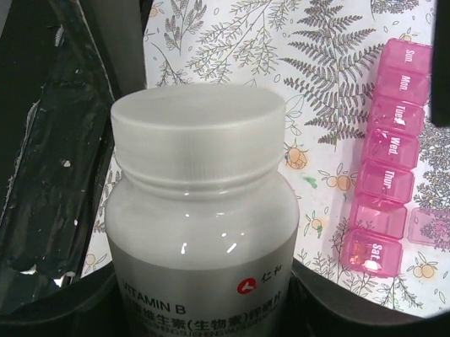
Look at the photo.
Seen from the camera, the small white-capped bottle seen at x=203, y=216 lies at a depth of 3 inches.
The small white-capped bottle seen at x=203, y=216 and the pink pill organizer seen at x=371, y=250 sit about 8 inches from each other.
